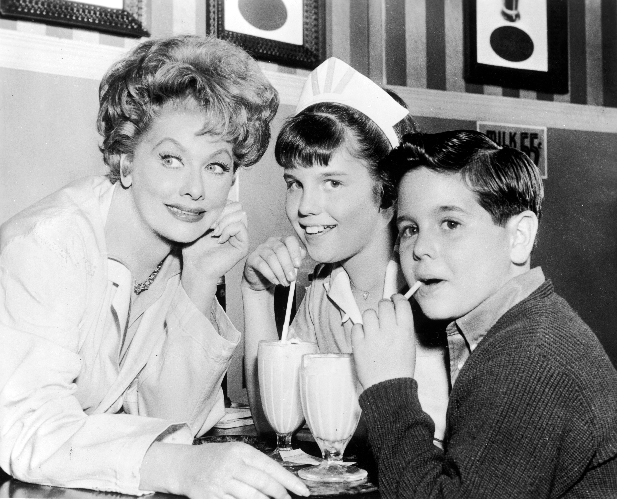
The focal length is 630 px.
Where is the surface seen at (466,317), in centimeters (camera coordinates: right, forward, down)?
(30, 118, 13)

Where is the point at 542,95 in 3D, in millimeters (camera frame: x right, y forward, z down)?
(1437, 3855, -946)

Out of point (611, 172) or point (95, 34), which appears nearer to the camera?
point (95, 34)

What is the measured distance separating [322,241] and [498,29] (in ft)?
8.06

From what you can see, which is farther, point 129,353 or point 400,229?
point 129,353

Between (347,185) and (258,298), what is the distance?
38 cm

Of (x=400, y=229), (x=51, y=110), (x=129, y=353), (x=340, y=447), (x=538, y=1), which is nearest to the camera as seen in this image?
(x=340, y=447)

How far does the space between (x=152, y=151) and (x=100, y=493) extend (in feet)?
2.72

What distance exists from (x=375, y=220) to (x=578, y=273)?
249cm

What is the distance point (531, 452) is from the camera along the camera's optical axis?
851 millimetres

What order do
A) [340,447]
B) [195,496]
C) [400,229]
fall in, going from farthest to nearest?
[400,229] → [340,447] → [195,496]

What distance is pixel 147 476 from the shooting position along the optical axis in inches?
36.4

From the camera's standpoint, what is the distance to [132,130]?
5.15 feet

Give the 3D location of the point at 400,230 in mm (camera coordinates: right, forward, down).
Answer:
(190, 1298, -39)

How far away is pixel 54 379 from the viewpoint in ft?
3.50

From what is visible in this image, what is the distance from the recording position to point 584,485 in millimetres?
923

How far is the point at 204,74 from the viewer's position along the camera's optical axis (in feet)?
5.03

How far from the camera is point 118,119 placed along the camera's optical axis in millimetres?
1597

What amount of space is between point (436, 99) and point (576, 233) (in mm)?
1180

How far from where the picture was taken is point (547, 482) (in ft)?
2.86

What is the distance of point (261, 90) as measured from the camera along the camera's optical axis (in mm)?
1624

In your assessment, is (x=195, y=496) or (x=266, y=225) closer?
(x=195, y=496)

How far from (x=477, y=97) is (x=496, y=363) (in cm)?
306
